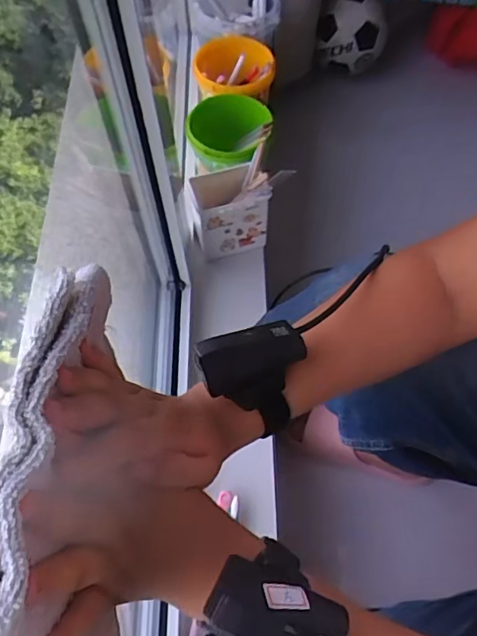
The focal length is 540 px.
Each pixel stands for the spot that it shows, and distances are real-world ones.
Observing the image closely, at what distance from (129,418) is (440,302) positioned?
0.795ft

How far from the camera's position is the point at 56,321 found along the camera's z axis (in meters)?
0.254

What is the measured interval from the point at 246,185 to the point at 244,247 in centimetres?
10.4

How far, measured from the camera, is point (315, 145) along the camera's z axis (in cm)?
141.7

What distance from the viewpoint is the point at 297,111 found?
1333 millimetres

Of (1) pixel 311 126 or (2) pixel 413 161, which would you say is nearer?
(1) pixel 311 126

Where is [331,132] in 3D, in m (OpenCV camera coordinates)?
(0.246, -0.491, 1.406)

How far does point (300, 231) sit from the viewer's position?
5.105ft

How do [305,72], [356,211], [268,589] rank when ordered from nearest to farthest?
[268,589], [305,72], [356,211]

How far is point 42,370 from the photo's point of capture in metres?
0.238

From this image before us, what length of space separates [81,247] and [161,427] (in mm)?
657

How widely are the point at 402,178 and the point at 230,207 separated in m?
0.959

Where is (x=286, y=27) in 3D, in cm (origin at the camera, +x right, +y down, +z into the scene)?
(10.2, -61.8, 113.2)

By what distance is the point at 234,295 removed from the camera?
93.1cm

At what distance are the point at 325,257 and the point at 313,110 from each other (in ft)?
1.432

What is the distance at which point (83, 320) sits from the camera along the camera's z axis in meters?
0.263

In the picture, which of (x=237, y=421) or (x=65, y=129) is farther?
(x=65, y=129)

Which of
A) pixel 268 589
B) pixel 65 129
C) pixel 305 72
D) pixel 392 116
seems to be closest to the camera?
pixel 268 589

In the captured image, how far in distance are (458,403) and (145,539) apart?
0.300 metres

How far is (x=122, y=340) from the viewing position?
2.690 feet

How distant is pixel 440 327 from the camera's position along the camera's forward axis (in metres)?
0.397

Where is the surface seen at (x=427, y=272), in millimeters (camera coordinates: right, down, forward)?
(138, -33, 386)

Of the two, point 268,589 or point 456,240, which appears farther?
point 456,240
